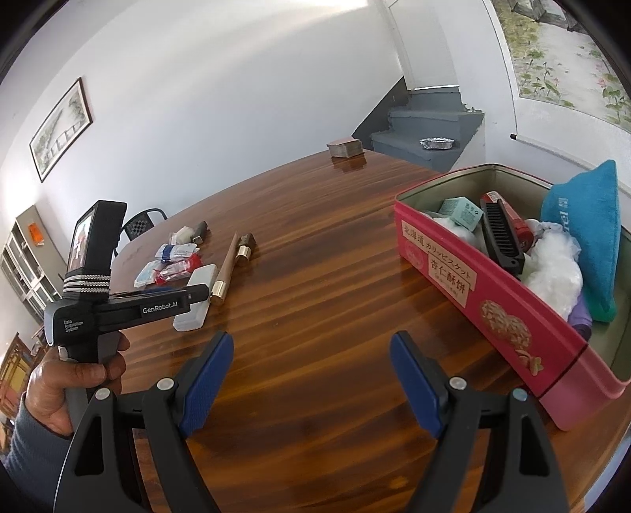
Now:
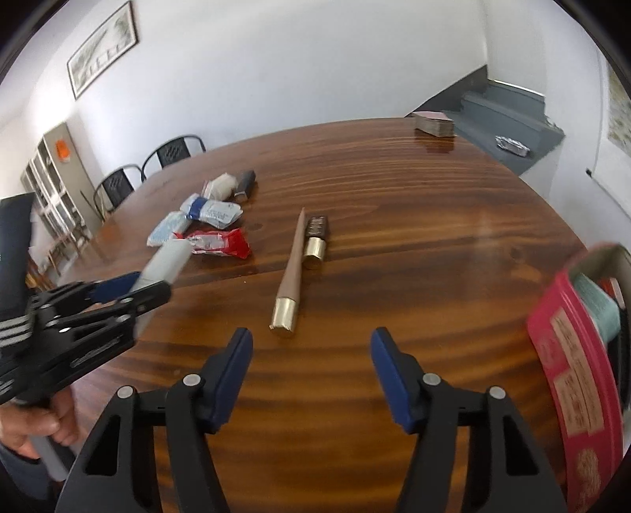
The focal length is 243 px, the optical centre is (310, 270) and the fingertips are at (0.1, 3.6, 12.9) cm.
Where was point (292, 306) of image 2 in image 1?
[224, 285]
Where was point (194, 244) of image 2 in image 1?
[168, 271]
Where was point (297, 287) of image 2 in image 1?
[229, 274]
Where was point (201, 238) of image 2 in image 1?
[172, 266]
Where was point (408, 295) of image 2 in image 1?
[301, 262]
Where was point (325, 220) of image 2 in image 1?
[250, 236]
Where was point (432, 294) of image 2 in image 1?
[317, 257]
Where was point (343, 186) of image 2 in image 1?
[267, 215]
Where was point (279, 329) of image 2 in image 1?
[214, 297]
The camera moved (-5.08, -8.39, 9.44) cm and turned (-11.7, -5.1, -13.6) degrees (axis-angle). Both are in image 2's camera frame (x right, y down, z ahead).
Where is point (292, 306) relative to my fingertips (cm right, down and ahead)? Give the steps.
In image 1: (224, 285)
Lens distortion: small
Without the rotation = (224, 285) rotated by (11.7, 5.1, 13.6) degrees = (251, 218)
Parallax in y = 218 - 306 = -88 px
Pixels from centre = 218 - 270 = -52 px
Depth = (focal length · move down - pixels from centre · move ahead) / parallax = (243 · (-8.39) - (-52) · 9.44) / (-88) = (-2038.77 - (-490.88)) / (-88) = -1547.89 / (-88) = 17.6 cm
Right of the camera = (x - centre x) · depth / focal length = (292 - 310) · 17.6 / 243 = -1.3 cm
Down from the camera = (y - centre y) · depth / focal length = (306 - 270) · 17.6 / 243 = 2.6 cm
From the fingertips = (right, down, depth) - fingertips = (-1.3, 2.6, 17.6) - (0.1, 3.6, 12.9) = (-1.4, -1.0, 4.7) cm
Would closing now pinch that exact spot? no
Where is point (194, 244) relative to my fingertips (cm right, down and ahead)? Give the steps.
In image 1: (168, 271)
Lens distortion: noticeable, but triangulation still works here
Without the rotation = (168, 271) rotated by (11.7, 5.1, 13.6) degrees = (201, 191)
Parallax in y = 191 - 244 = -53 px
Pixels from centre = 191 - 270 = -79 px
Depth = (focal length · move down - pixels from centre · move ahead) / parallax = (243 · (-8.39) - (-79) · 9.44) / (-53) = (-2038.77 - (-745.76)) / (-53) = -1293.01 / (-53) = 24.4 cm
Right of the camera ≈ -12.7 cm
Down from the camera ≈ -2.8 cm
From the fingertips = (right, down, depth) - fingertips = (-12.7, -2.8, 24.4) - (0.1, 3.6, 12.9) = (-12.8, -6.4, 11.5) cm
Would closing now pinch that exact spot? no
